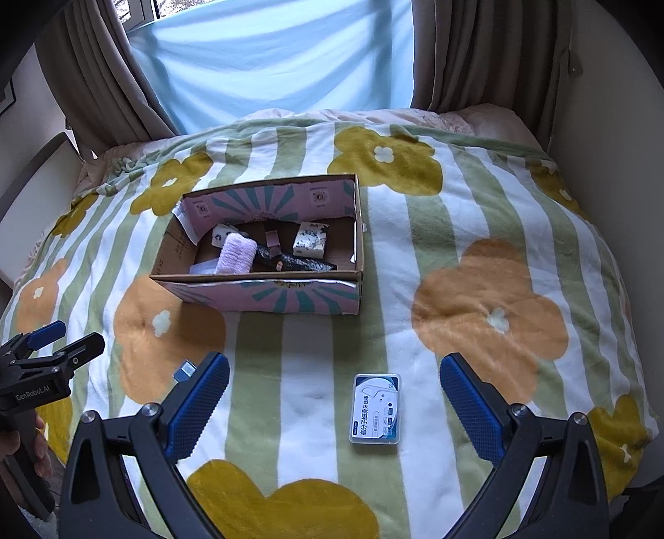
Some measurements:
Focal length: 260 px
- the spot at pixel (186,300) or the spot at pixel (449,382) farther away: The spot at pixel (186,300).
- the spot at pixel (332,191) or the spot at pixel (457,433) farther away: The spot at pixel (332,191).
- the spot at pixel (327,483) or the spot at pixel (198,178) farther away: The spot at pixel (198,178).
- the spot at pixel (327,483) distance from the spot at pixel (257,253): 342 mm.
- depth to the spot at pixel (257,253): 391 mm.
